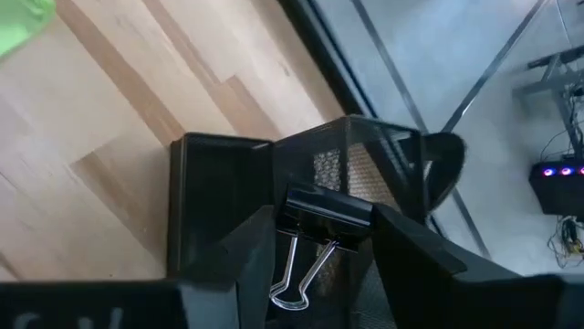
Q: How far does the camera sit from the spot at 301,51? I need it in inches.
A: about 9.4 inches
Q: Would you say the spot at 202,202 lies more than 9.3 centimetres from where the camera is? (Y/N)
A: Y
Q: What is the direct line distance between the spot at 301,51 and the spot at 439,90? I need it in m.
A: about 2.087 metres
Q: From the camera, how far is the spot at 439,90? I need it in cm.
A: about 203.5 centimetres
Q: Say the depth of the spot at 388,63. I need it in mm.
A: about 1732 millimetres
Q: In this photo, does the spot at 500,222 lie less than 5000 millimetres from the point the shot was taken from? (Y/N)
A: Y
